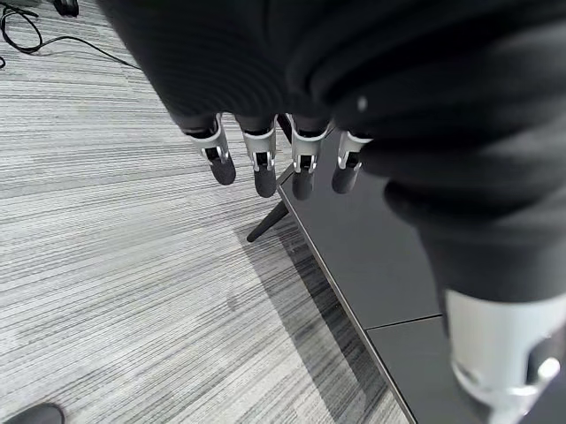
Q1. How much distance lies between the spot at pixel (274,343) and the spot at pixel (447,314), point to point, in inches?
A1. Approximately 26.8 inches

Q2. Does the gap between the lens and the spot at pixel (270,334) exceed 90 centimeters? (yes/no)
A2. No

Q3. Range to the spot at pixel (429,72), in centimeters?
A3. Approximately 4.7 centimeters

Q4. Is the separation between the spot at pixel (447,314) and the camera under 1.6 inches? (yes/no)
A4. No

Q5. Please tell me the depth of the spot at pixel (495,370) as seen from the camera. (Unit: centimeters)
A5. Approximately 8.4 centimeters

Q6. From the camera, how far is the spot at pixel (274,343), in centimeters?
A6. Approximately 70.4 centimeters

